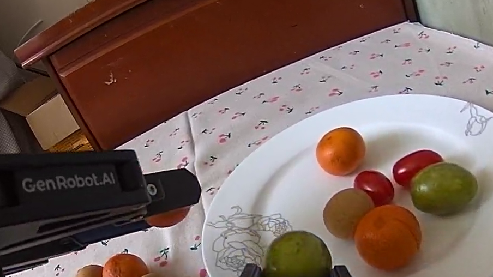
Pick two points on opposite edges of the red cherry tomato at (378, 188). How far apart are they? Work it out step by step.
Real size ≈ 2.4 cm
Opposite edges: (359, 172), (391, 200)
Size in pixels = √((391 - 359)² + (200 - 172)²) = 43 px
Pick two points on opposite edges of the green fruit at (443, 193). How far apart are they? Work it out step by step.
Real size ≈ 2.7 cm
Opposite edges: (443, 162), (443, 215)
Size in pixels = 215 - 162 = 53 px
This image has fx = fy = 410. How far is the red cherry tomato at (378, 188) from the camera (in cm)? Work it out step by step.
Distance = focal length × real size / size in pixels = 410 × 2.4 / 43 = 22.9 cm
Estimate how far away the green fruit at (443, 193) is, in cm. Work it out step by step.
Distance = focal length × real size / size in pixels = 410 × 2.7 / 53 = 20.9 cm
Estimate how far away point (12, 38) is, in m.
0.723
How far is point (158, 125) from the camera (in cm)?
44.9
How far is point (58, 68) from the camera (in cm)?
42.1
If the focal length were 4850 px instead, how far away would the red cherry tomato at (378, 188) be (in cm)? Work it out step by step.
Distance = focal length × real size / size in pixels = 4850 × 2.4 / 43 = 270.7 cm
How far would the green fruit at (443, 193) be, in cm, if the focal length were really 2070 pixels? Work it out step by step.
Distance = focal length × real size / size in pixels = 2070 × 2.7 / 53 = 105.5 cm
